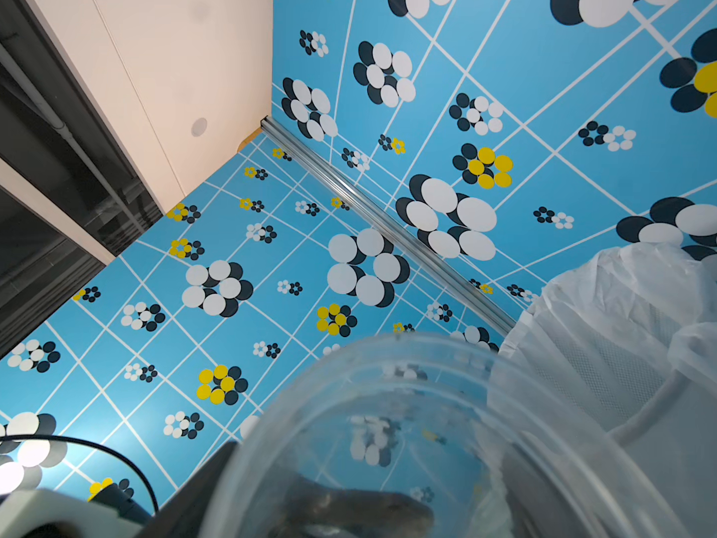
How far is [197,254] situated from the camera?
798mm

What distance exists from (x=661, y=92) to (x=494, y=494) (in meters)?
0.547

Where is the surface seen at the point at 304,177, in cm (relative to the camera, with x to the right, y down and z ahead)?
(-14.8, -23.7, 92.8)

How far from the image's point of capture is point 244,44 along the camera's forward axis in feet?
2.341

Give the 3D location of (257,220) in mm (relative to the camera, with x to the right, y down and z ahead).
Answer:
(-256, -116, 856)

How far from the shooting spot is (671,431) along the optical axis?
0.211 meters

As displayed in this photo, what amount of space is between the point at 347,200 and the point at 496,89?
47.1 centimetres

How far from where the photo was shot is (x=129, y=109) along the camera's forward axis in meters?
0.612

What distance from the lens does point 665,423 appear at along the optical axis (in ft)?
0.694

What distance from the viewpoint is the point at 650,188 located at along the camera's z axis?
49.7 cm

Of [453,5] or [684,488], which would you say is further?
[453,5]

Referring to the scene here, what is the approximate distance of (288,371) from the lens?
761 mm

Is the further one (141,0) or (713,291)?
(141,0)

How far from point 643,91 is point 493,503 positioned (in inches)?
21.43

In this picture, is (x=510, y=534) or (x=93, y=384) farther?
(x=93, y=384)

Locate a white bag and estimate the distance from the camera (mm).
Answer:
(634, 338), 385 mm

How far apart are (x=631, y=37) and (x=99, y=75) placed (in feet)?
2.493

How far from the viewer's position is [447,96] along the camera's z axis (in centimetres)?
59.0
